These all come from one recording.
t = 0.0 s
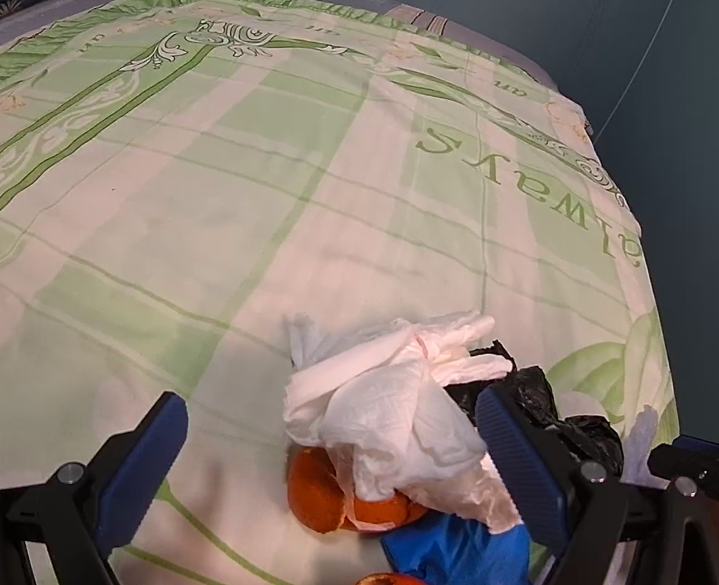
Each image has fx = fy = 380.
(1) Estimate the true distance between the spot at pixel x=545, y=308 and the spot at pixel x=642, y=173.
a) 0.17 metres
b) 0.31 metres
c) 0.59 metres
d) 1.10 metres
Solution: d
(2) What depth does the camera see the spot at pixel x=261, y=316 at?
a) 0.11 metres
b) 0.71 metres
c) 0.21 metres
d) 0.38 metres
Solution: c
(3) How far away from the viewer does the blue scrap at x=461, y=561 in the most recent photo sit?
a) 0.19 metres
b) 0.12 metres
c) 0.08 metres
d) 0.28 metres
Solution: b
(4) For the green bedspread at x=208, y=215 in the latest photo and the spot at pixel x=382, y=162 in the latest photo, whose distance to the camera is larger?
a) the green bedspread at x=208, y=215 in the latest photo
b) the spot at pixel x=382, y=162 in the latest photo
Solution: b
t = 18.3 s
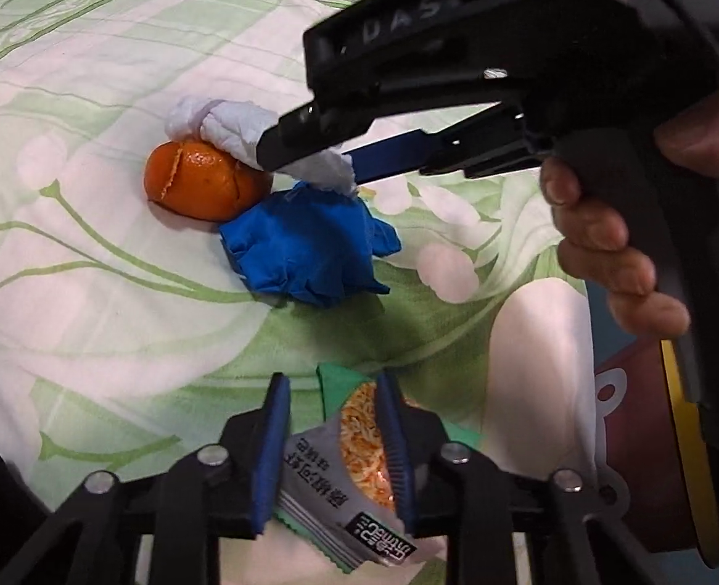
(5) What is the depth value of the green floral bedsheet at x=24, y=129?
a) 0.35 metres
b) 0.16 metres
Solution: b
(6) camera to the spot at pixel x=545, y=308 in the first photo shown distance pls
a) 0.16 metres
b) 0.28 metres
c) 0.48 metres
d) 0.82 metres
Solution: b
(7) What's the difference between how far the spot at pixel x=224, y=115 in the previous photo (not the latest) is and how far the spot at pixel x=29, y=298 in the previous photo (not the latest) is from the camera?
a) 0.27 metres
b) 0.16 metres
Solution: b
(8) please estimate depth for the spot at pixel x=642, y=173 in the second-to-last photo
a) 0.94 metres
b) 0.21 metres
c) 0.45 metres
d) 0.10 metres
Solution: a
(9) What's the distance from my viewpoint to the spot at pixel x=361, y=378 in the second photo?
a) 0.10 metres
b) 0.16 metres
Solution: b
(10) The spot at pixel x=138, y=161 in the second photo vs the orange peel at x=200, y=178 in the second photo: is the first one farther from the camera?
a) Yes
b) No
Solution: a
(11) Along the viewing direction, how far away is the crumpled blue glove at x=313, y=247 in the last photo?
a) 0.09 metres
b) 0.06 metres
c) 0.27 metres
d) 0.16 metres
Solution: d
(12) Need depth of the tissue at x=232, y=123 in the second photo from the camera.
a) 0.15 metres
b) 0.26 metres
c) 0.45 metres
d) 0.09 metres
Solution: a
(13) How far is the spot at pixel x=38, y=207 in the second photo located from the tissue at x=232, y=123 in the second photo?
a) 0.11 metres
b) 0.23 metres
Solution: a
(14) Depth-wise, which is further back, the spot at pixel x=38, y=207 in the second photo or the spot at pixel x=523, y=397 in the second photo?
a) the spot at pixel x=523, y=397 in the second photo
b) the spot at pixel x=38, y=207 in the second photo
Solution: a
